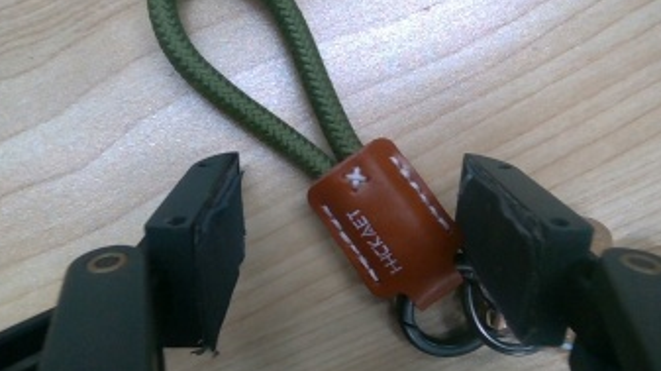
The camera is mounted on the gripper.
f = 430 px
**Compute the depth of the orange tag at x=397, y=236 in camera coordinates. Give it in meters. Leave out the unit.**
0.100

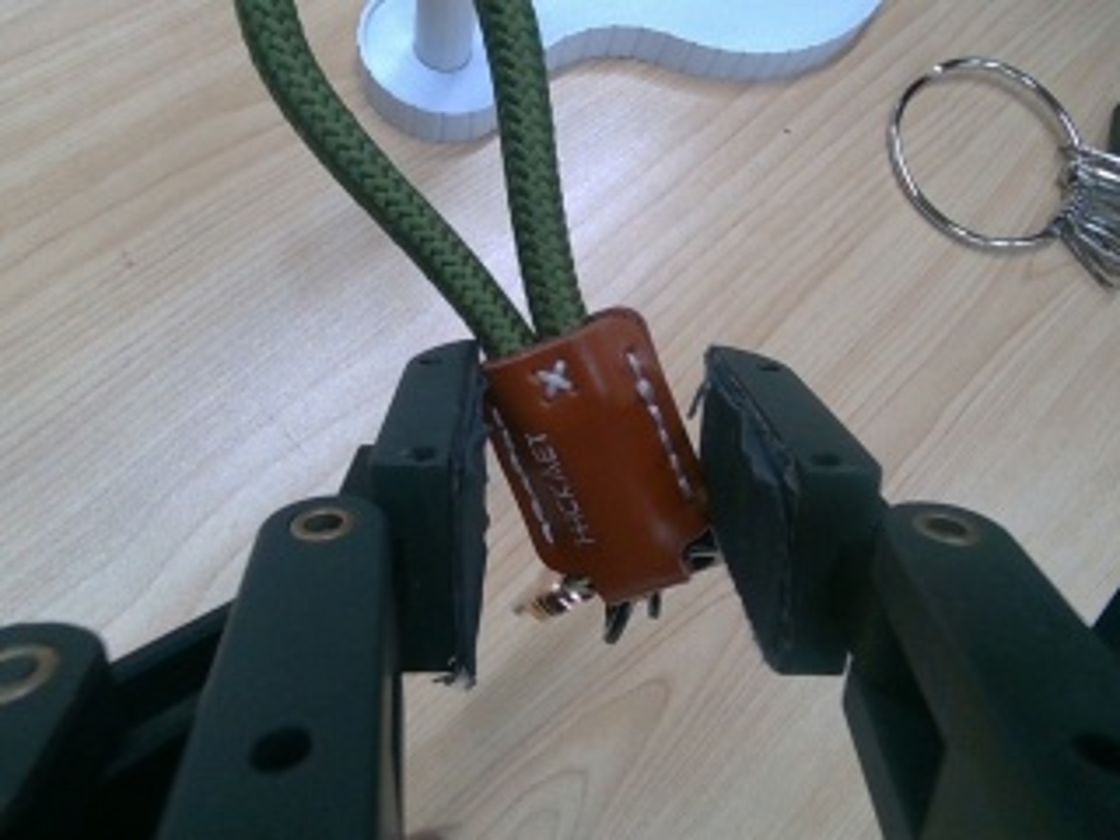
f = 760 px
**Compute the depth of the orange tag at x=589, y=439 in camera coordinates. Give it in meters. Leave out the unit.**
0.100

